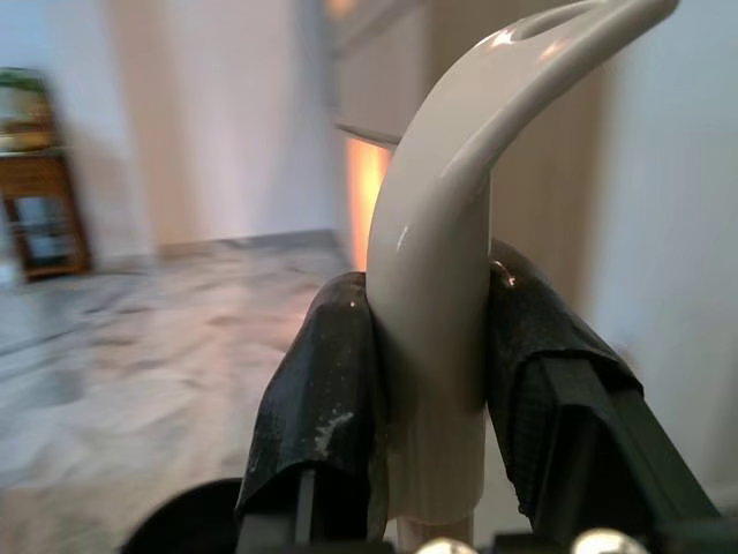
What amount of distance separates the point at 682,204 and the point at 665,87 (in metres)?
0.233

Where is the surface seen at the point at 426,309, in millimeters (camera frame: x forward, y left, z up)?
(70, -9, -6)

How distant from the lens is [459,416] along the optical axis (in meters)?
0.080

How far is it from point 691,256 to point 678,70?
355mm

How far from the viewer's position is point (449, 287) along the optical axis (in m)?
0.069

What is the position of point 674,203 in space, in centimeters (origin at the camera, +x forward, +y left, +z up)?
(91.9, -60.5, 13.1)

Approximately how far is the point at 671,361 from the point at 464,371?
3.545 ft

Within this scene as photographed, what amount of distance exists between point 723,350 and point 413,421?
101.6 centimetres

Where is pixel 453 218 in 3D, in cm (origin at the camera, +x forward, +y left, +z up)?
(6.5, -1.2, 0.7)

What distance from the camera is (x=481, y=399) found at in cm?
8.1

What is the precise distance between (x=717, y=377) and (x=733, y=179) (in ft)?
1.192

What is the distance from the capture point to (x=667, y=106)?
913 mm

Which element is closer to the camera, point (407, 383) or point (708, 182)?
point (407, 383)

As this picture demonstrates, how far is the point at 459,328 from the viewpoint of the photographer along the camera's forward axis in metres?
0.072

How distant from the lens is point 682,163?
89.8cm

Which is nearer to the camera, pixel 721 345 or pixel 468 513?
pixel 468 513

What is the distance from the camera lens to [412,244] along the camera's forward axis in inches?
2.67

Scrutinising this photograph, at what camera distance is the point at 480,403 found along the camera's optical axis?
0.081m

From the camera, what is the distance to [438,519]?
9.3 centimetres
